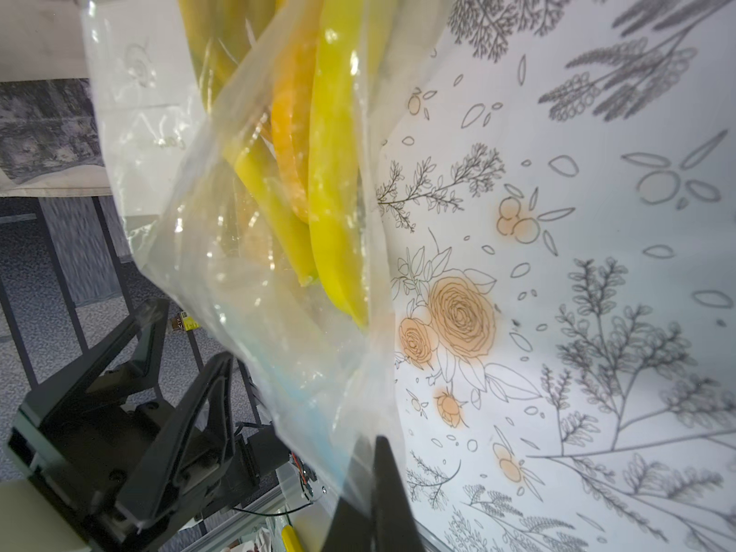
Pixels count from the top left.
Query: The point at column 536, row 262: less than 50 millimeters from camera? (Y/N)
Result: N
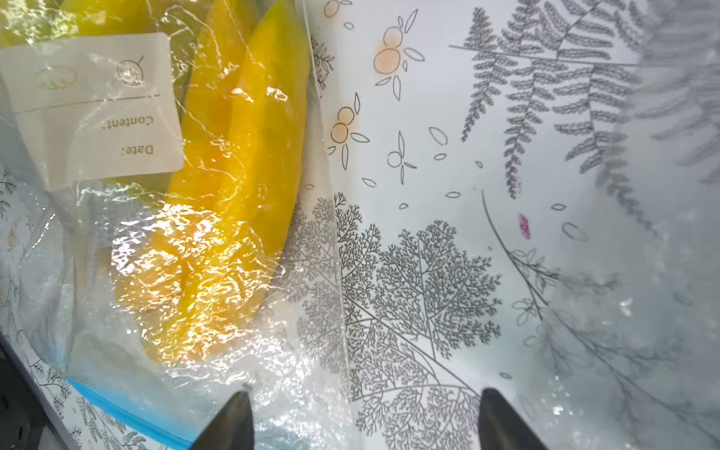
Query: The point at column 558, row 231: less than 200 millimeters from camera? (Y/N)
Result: Y
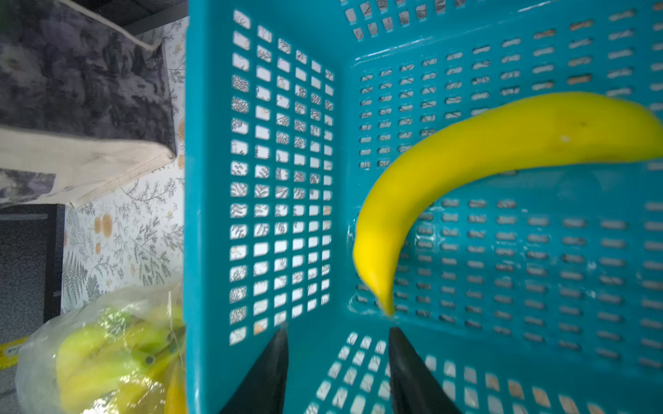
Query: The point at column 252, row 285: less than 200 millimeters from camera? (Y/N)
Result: Y
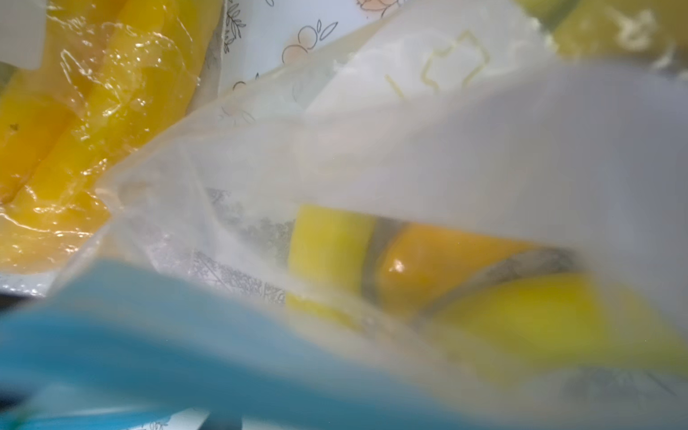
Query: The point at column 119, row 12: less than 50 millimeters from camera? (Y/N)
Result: N
